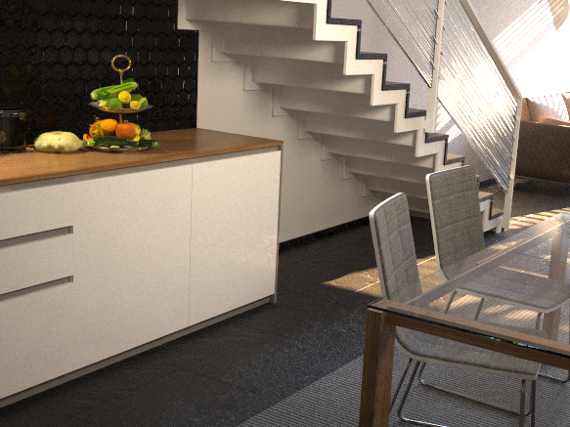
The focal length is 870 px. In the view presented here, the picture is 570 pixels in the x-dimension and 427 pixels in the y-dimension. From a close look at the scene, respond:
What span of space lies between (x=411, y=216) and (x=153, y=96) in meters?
3.03

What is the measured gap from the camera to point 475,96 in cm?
564

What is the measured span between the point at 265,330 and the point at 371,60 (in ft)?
5.00

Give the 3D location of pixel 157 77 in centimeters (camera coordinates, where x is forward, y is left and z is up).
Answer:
(457, 65, 71)

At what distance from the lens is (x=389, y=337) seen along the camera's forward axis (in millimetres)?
2572

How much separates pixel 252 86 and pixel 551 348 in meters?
3.31

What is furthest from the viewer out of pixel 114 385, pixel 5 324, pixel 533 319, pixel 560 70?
pixel 560 70

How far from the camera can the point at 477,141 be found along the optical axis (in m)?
5.79

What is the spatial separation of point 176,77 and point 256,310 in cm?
131

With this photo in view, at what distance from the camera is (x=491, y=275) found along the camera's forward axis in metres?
2.87

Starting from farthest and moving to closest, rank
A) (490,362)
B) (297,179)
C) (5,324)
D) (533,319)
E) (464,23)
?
1. (297,179)
2. (464,23)
3. (5,324)
4. (490,362)
5. (533,319)

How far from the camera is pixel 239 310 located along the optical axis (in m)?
4.54

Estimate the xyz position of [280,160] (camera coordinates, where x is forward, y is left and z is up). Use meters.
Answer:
(4.55, 0.02, 0.28)

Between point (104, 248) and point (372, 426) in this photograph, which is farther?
point (104, 248)

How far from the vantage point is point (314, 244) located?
19.6ft

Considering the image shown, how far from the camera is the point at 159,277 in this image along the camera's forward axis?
395cm

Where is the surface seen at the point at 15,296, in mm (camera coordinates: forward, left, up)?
(3351, 1005, -311)

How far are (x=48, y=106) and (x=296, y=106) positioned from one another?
5.82 ft

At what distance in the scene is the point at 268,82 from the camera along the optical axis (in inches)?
202

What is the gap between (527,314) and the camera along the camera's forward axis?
2.49 meters

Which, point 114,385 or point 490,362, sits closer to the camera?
point 490,362

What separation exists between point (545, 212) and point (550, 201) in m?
0.54

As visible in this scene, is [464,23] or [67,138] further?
[464,23]
